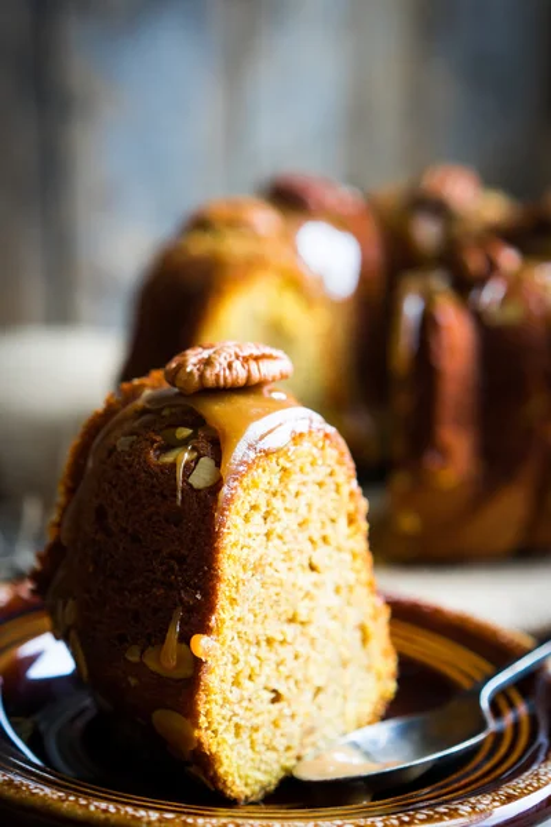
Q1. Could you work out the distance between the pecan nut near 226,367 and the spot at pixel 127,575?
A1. around 2.2 inches

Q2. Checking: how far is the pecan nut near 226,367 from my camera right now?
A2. around 15.6 inches

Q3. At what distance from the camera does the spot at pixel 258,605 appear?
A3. around 15.7 inches

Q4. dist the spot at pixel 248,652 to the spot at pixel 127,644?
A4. around 1.2 inches

